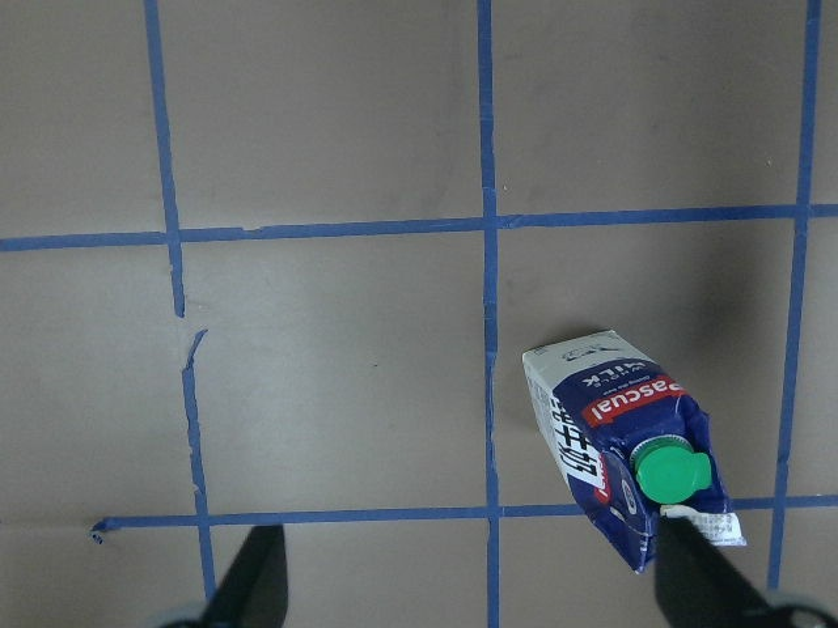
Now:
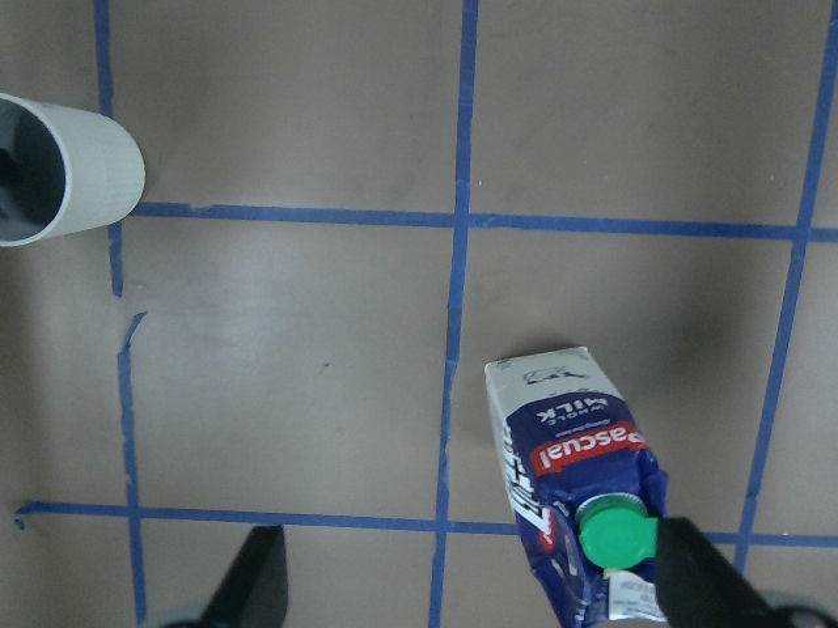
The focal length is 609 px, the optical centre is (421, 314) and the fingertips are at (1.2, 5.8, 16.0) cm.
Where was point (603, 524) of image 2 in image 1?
[656, 462]
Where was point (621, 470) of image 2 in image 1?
[667, 415]
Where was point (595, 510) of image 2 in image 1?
[647, 451]
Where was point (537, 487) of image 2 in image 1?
[593, 437]
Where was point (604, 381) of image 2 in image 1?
[637, 352]
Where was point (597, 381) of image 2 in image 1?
[631, 352]
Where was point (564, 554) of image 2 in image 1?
[622, 499]
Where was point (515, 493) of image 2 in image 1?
[567, 458]
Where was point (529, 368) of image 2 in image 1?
[566, 349]
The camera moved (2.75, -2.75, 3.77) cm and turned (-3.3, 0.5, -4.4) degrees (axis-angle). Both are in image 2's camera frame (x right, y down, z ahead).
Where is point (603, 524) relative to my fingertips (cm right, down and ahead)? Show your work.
Same point in image 1: (656, 462)
Lens distortion: small
Corrected for the turn = (656, 462) rotated by (3.3, -0.5, 4.4) degrees = (636, 442)
Parallax in y = 442 - 524 = -82 px
Pixels from centre = 442 - 314 = 128 px
Depth = (focal length * move down - pixels from centre * move ahead) / parallax = (609 * (-2.75) - 128 * 3.77) / (-82) = (-1674.75 - 482.56) / (-82) = -2157.31 / (-82) = 26.3 cm
Right of the camera = (x - centre x) * depth / focal length = (603 - 421) * 26.3 / 609 = 7.9 cm
Down from the camera = (y - centre y) * depth / focal length = (524 - 314) * 26.3 / 609 = 9.1 cm
Offset = (right, down, depth) - fingertips = (7.9, 9.1, 26.3) - (1.2, 5.8, 16.0) = (6.7, 3.3, 10.3) cm
Is that point where the fingertips would close? no
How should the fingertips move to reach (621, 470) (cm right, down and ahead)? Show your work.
Same point in image 1: (667, 415)
Lens distortion: small
Corrected for the turn = (667, 415) rotated by (3.3, -0.5, 4.4) degrees = (652, 397)
Parallax in y = 397 - 470 = -73 px
Pixels from centre = 397 - 314 = 83 px
Depth = (focal length * move down - pixels from centre * move ahead) / parallax = (609 * (-2.75) - 83 * 3.77) / (-73) = (-1674.75 - 312.91) / (-73) = -1987.66 / (-73) = 27.2 cm
Right of the camera = (x - centre x) * depth / focal length = (621 - 421) * 27.2 / 609 = 8.9 cm
Down from the camera = (y - centre y) * depth / focal length = (470 - 314) * 27.2 / 609 = 7.0 cm
Offset = (right, down, depth) - fingertips = (8.9, 7.0, 27.2) - (1.2, 5.8, 16.0) = (7.7, 1.2, 11.2) cm
Is that point where the fingertips would close? no
